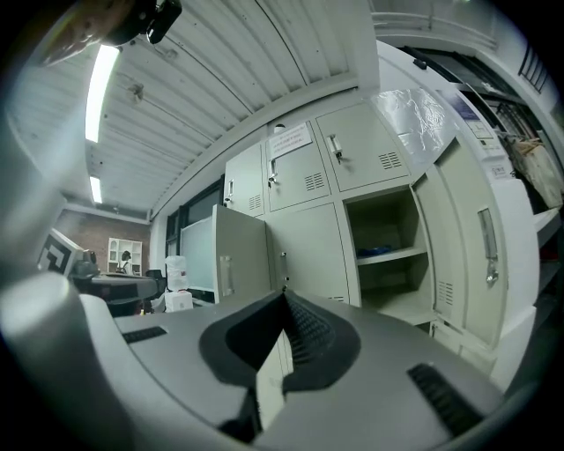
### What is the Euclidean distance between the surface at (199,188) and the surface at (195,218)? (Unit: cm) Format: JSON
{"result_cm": 64.7}

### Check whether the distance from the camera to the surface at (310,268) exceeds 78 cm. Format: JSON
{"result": false}

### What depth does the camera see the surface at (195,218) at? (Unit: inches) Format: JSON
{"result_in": 100.1}

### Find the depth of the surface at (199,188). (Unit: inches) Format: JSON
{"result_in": 91.8}

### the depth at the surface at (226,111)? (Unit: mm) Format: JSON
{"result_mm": 1265}

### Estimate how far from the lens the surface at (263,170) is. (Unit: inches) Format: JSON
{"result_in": 24.8}

